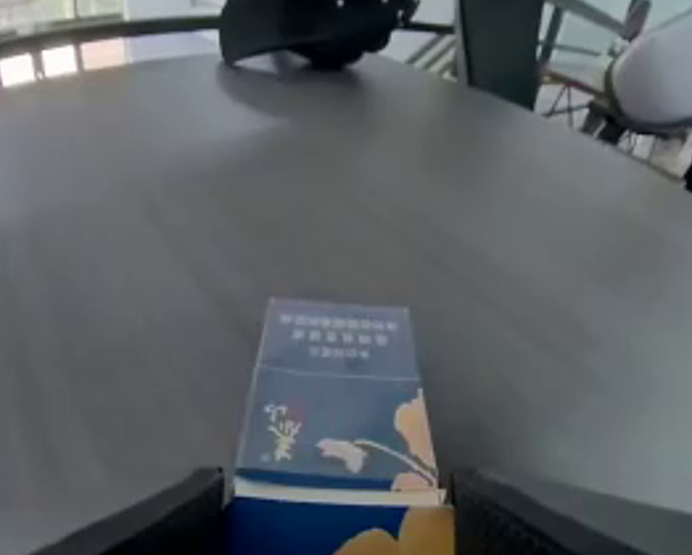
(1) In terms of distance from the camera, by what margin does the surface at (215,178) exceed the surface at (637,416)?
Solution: around 10.5 cm
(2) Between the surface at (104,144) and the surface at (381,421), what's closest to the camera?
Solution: the surface at (381,421)
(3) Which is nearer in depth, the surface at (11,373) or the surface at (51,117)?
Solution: the surface at (11,373)
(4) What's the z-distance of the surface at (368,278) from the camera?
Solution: around 19.2 cm
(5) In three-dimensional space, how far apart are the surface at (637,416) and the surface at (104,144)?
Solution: around 37.6 cm
